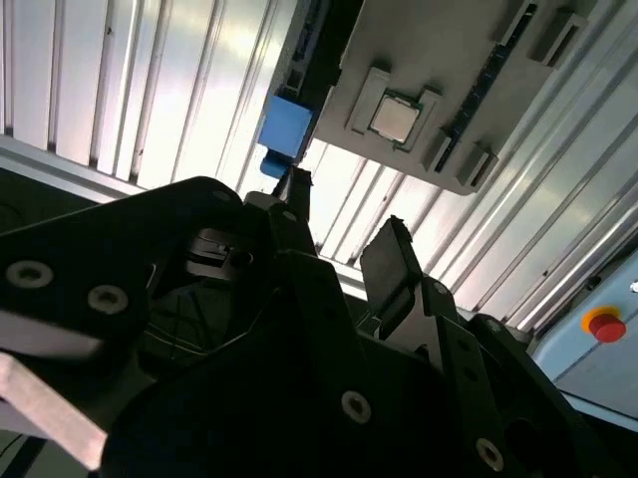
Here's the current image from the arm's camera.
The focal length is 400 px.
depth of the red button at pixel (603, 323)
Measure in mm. around 386 millimetres
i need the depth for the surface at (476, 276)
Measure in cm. around 43.4 centimetres
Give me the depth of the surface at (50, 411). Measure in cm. around 5.9 centimetres
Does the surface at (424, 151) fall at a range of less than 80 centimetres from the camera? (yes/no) yes
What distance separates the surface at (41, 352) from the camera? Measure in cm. around 6.0 centimetres
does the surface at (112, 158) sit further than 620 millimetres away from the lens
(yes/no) no
